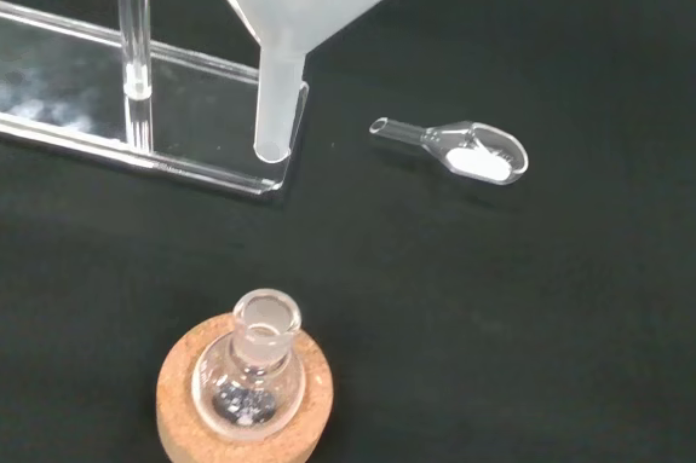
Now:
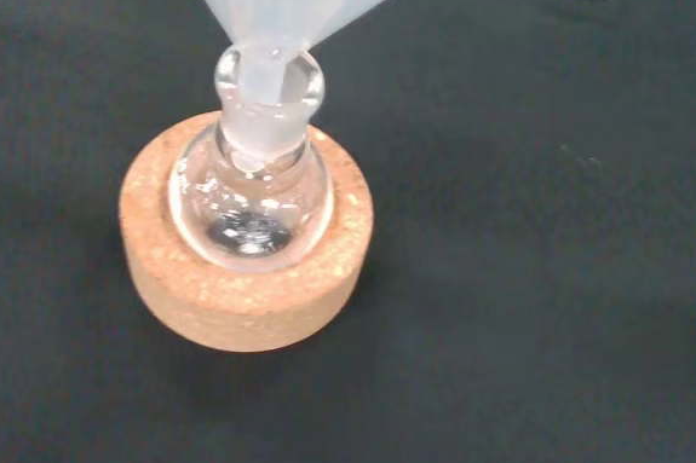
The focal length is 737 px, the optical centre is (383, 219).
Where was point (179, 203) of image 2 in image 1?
[199, 392]
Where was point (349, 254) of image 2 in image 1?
[316, 423]
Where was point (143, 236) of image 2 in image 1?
[173, 417]
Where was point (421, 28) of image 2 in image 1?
[371, 220]
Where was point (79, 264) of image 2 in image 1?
[122, 429]
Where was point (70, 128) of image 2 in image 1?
[112, 319]
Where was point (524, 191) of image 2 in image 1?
[446, 354]
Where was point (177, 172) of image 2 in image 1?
[199, 370]
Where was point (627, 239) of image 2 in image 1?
[521, 391]
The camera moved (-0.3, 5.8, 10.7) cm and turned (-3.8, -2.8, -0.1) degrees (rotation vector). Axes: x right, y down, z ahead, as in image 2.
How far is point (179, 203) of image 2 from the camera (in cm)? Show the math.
In image 1: (199, 392)
Lens distortion: small
Corrected for the turn = (199, 392) rotated by (3.8, 2.8, 0.1) degrees = (239, 339)
Disparity in y = 339 - 203 = 136 px
Pixels from centre = 339 - 219 = 120 px
Depth = (focal length * move down - pixels from centre * move ahead) / disparity = (737 * 5.8 - 120 * 10.7) / 136 = (4274.6 - 1284) / 136 = 2990.6 / 136 = 22.0 cm
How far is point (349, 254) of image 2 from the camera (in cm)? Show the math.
In image 1: (316, 423)
Lens distortion: small
Corrected for the turn = (316, 423) rotated by (3.8, 2.8, 0.1) degrees = (353, 371)
Disparity in y = 371 - 254 = 117 px
Pixels from centre = 371 - 219 = 152 px
Depth = (focal length * move down - pixels from centre * move ahead) / disparity = (737 * 5.8 - 152 * 10.7) / 117 = (4274.6 - 1626.4) / 117 = 2648.2 / 117 = 22.6 cm
